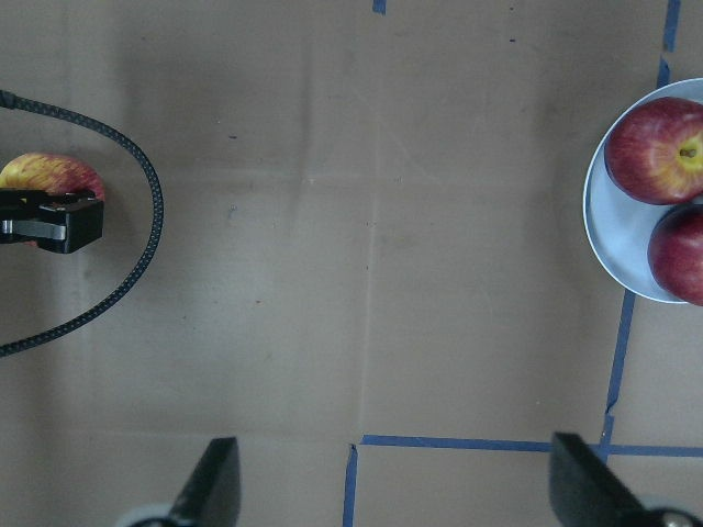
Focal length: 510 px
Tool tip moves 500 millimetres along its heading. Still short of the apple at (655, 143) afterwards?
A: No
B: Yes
A
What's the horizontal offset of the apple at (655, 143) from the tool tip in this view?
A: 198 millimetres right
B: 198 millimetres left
A
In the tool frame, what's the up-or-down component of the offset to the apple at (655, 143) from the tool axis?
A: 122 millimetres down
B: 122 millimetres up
B
